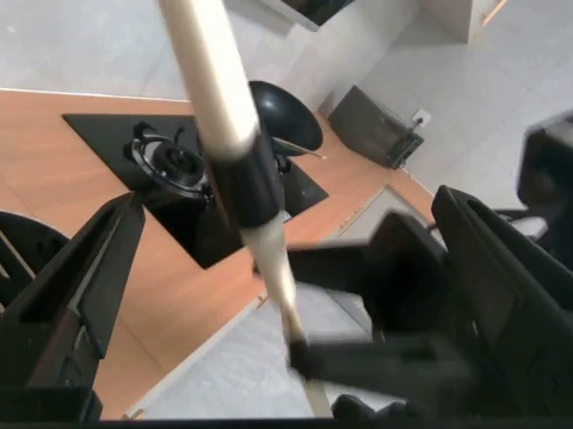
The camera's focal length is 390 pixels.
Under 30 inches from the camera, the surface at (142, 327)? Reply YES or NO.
YES
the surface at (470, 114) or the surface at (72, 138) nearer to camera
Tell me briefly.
Closer: the surface at (72, 138)
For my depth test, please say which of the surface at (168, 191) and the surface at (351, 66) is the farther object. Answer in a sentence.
The surface at (351, 66) lies farther out.
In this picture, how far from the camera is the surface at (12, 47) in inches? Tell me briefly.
Close to 24.3 inches.
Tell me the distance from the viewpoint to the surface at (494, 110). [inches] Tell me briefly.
Around 63.5 inches.
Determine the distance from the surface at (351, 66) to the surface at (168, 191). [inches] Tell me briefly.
About 46.8 inches.
